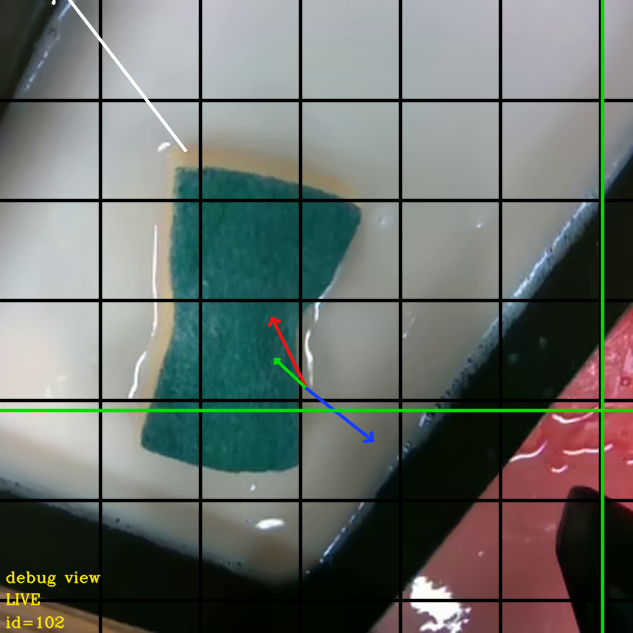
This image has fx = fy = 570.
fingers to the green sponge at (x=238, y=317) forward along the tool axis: 9.3 cm
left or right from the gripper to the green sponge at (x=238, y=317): left
